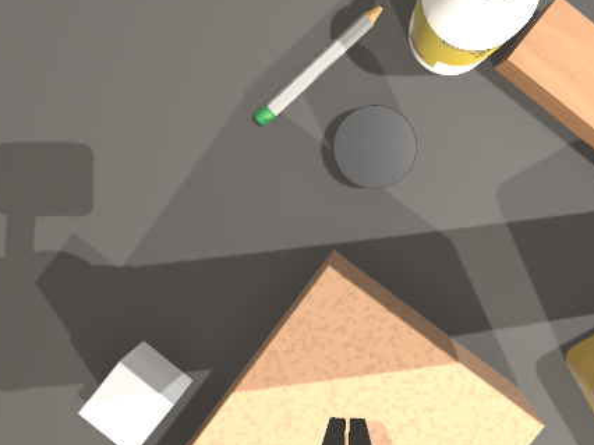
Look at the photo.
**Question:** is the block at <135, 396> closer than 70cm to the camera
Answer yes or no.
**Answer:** Yes

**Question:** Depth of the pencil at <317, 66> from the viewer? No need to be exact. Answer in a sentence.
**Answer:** The pencil at <317, 66> sits about 41cm away.

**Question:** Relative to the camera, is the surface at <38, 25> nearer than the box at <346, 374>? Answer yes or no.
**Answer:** No

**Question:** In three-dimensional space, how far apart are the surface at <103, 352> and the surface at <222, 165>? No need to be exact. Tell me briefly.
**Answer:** About 16cm, straight-line.

